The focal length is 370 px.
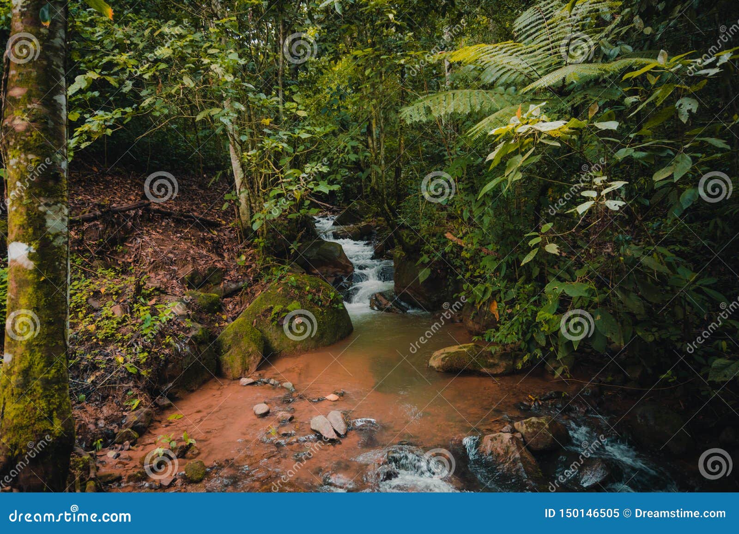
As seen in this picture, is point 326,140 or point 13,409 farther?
point 326,140

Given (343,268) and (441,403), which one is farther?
(343,268)

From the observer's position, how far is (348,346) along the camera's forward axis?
5.67 m

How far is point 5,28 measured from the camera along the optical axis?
188 inches

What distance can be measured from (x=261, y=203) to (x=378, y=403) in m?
3.80

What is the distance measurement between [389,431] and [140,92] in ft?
19.6

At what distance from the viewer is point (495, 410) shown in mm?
4035

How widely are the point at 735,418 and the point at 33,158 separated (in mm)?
5740

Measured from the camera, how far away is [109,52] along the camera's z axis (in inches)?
216

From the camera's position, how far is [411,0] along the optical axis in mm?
5371

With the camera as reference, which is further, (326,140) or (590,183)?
(326,140)

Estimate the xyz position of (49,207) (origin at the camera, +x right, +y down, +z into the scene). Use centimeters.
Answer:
(-204, -38, 237)

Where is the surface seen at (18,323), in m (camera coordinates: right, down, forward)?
(-2.17, 0.35, 2.29)

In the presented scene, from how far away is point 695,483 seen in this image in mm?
3039

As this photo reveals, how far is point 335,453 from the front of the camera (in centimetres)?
338

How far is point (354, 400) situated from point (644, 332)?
9.69ft

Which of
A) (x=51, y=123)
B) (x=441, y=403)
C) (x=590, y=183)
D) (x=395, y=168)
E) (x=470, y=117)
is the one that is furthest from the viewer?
(x=395, y=168)

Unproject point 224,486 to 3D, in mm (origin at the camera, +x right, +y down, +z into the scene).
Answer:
(-1146, 1731, 2930)

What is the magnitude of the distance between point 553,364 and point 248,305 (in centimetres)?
423

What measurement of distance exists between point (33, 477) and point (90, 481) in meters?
0.43

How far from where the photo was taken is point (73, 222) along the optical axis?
5.09 m

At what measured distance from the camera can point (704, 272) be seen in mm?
3463

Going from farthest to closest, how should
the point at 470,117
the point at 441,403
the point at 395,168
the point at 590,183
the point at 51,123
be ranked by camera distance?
the point at 395,168
the point at 470,117
the point at 441,403
the point at 590,183
the point at 51,123
